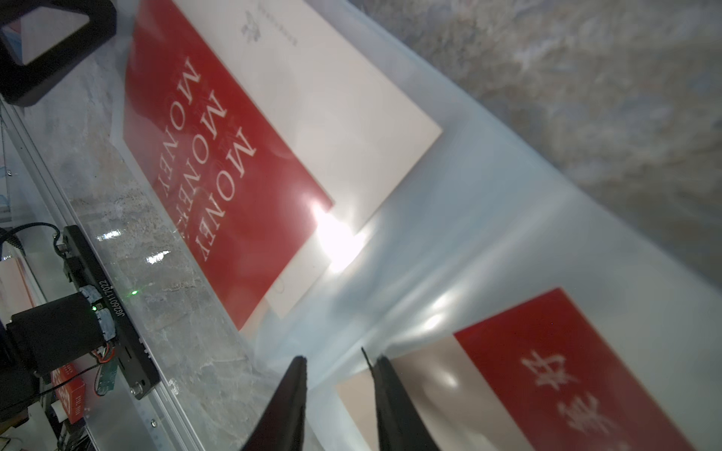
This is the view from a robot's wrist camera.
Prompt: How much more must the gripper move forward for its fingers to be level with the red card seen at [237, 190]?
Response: 4.5 cm from the fingertips.

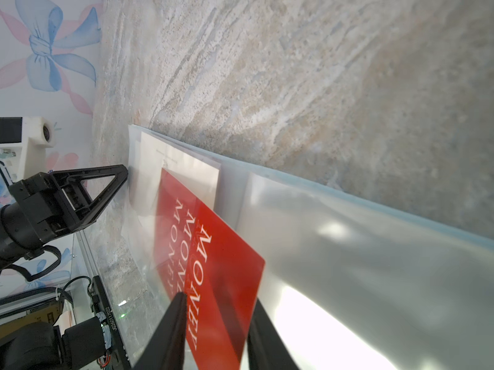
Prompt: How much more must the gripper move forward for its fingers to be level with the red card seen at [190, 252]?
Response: 3.0 cm from the fingertips.

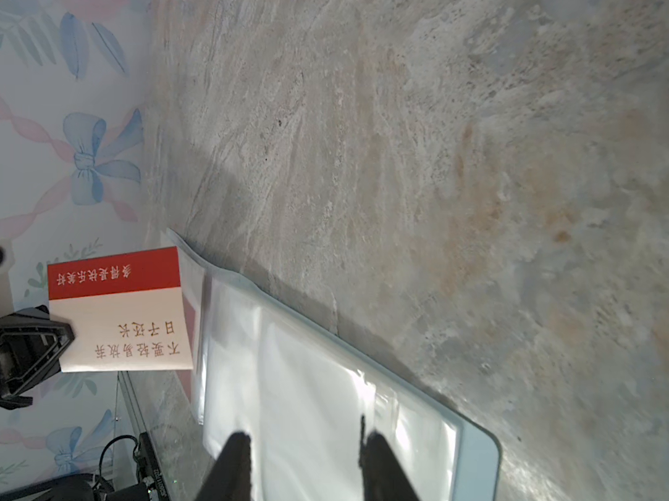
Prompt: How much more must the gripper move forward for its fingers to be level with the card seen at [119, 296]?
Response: 21.7 cm from the fingertips.

